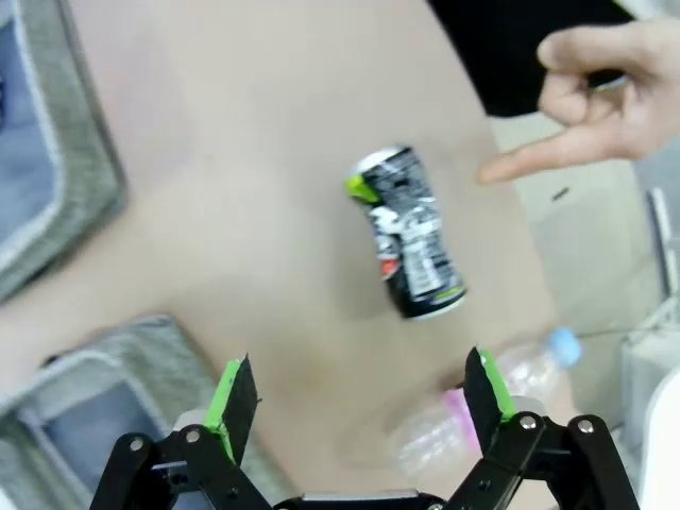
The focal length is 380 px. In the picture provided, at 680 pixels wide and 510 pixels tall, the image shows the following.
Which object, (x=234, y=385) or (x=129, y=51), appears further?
(x=129, y=51)

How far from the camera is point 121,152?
0.258 meters

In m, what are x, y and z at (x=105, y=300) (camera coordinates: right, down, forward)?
(-0.182, 0.028, 0.268)

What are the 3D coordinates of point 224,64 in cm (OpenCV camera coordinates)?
(-8.5, -15.1, 25.9)

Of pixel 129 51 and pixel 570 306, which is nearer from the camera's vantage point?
pixel 129 51

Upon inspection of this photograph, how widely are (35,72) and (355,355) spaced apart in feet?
0.995

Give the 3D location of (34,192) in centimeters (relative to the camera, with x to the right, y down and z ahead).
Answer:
(-25.1, -5.9, 24.8)

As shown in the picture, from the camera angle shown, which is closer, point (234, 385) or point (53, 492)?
point (234, 385)

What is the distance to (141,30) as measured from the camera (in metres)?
0.249

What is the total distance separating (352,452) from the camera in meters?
0.295

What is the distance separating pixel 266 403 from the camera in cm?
28.5

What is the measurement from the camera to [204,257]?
0.891 feet

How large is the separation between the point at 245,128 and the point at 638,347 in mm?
1799

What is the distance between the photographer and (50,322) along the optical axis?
0.265 m

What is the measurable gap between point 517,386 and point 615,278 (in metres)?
1.453

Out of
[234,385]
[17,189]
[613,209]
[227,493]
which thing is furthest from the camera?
[613,209]

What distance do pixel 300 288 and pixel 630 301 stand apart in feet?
5.471

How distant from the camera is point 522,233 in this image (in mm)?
287

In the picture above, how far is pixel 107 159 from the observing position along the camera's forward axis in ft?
0.805

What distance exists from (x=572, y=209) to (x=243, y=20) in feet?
4.538

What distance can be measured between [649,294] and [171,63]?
1900mm

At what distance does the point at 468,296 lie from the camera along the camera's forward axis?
0.289 metres

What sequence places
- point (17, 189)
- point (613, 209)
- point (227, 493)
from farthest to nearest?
point (613, 209) > point (17, 189) > point (227, 493)
